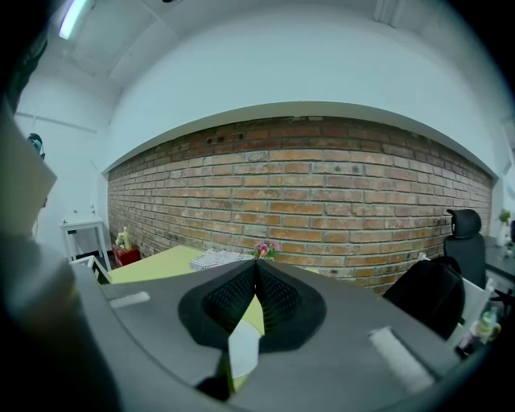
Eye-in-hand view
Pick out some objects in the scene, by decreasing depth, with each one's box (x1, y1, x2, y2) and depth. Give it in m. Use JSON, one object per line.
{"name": "white patterned box", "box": [189, 249, 253, 271], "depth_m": 0.505}
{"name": "pink flower bouquet", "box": [251, 241, 279, 260], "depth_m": 0.426}

